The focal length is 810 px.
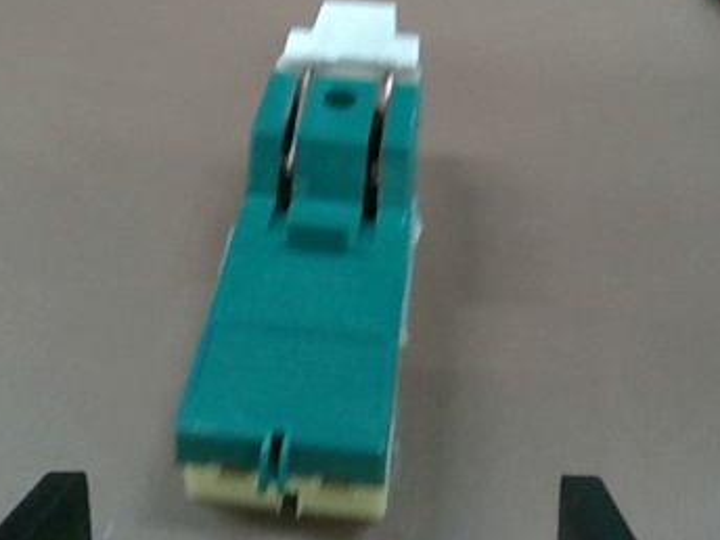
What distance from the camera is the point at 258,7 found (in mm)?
327

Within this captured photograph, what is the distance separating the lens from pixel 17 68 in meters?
0.293

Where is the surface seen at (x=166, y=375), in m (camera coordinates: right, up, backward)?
(-0.048, -0.026, -0.206)

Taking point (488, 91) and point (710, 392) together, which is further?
point (488, 91)

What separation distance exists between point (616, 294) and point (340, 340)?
0.303ft

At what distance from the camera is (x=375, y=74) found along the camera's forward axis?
21.8cm

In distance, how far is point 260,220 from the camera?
0.200m

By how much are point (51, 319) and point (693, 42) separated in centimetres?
26.3

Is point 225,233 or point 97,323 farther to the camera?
point 225,233

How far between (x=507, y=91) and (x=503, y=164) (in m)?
0.042

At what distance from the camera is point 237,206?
24.8 centimetres

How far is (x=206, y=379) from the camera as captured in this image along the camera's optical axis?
0.557 ft

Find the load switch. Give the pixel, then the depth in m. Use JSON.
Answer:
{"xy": [312, 296], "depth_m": 0.185}

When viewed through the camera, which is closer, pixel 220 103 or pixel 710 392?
pixel 710 392

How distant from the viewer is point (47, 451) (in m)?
0.190

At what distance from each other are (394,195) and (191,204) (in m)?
0.076

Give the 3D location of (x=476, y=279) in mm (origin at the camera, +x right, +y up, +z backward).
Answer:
(33, -2, -231)

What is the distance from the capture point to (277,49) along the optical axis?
1.006 ft
